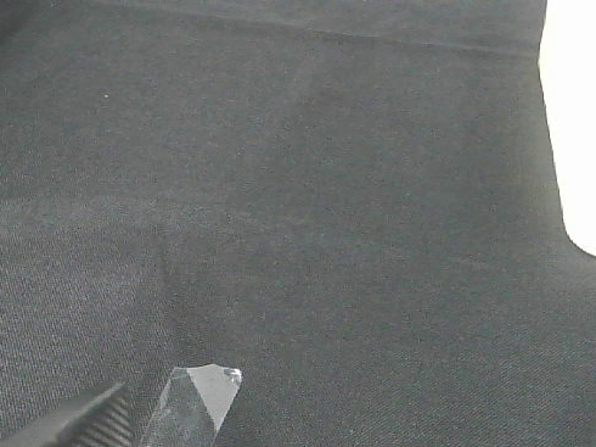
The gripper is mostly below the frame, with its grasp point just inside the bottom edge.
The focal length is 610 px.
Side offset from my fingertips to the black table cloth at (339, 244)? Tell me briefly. Just about 0.4 inches to the left.
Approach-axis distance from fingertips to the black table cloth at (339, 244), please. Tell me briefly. It's 13.6 inches.
